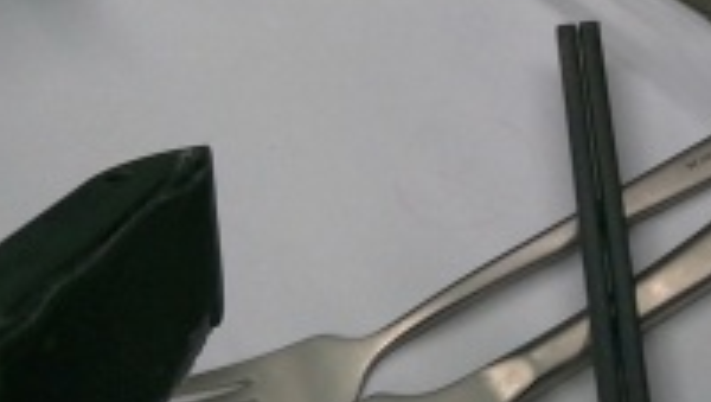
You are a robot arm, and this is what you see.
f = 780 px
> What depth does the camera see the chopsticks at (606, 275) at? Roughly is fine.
Around 0.18 m.
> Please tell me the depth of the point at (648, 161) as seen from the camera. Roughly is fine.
That's 0.20 m.
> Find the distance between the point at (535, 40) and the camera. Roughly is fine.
0.24 m or so.
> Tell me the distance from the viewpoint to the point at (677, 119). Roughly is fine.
Maybe 0.20 m.
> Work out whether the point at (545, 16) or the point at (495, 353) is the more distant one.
The point at (545, 16), it's more distant.
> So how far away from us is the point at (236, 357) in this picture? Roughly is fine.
Somewhere near 0.20 m.
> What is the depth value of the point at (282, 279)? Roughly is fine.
Roughly 0.21 m.
